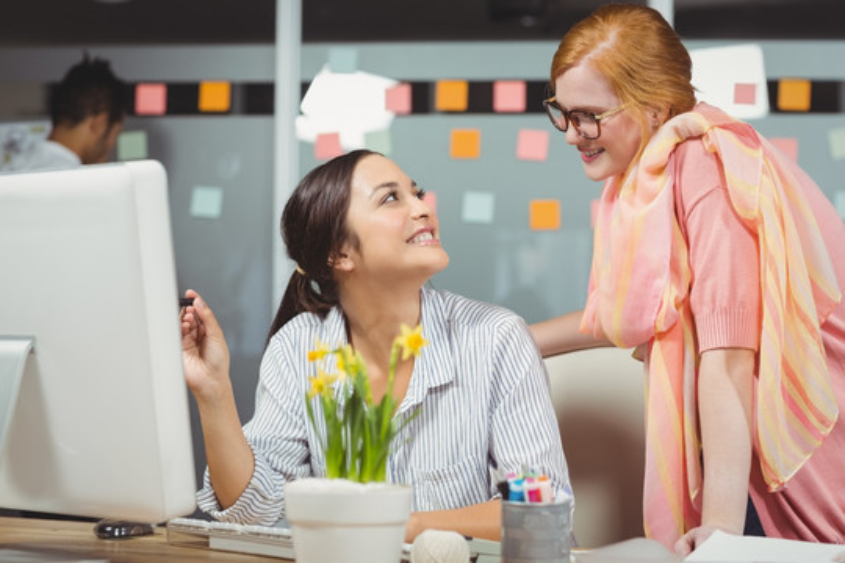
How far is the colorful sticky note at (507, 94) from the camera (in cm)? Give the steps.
Opposite edges: (493, 96), (526, 96)
Real size ≈ 11.7 cm
Size in the image = 526 − 493 = 33 px
Focal length ≈ 1040 px
Depth = focal length × real size ÷ size in the image = 1040 × 11.7 ÷ 33 = 368.7 cm
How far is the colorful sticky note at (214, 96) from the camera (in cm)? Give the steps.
Opposite edges: (198, 96), (231, 96)
Real size ≈ 12.2 cm
Size in the image = 231 − 198 = 33 px
Depth = focal length × real size ÷ size in the image = 1040 × 12.2 ÷ 33 = 384.5 cm
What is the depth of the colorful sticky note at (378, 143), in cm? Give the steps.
Opposite edges: (364, 141), (391, 141)
Real size ≈ 9.7 cm
Size in the image = 391 − 364 = 27 px
Depth = focal length × real size ÷ size in the image = 1040 × 9.7 ÷ 27 = 373.6 cm
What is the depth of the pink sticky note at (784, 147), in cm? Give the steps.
Opposite edges: (770, 137), (797, 161)
Real size ≈ 12.2 cm
Size in the image = √((797 − 770)² + (161 − 137)²) = 36 px
Depth = focal length × real size ÷ size in the image = 1040 × 12.2 ÷ 36 = 352.4 cm
